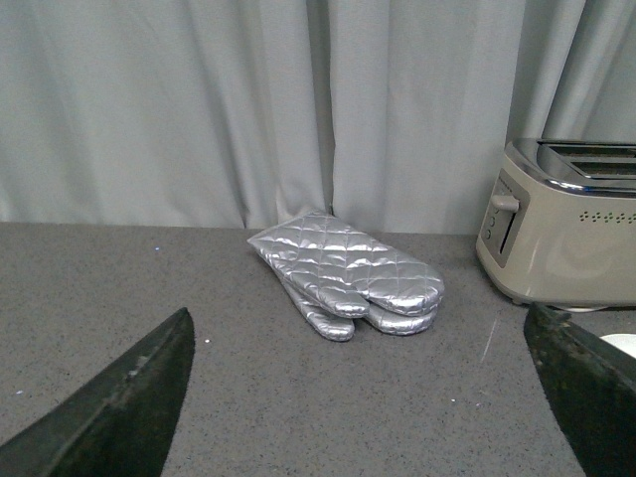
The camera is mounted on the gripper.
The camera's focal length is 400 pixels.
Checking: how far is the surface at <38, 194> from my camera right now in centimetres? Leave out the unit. 65.7
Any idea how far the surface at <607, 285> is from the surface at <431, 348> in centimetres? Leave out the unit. 24.3
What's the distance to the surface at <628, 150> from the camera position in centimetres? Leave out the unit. 55.7
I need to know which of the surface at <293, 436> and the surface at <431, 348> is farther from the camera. surface at <431, 348>
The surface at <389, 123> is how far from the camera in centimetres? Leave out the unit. 60.0
